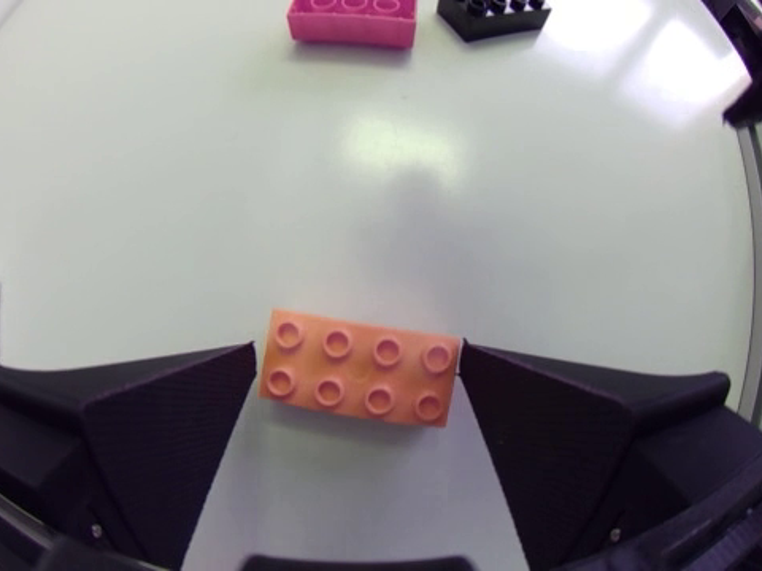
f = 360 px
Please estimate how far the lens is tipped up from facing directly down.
Roughly 9°

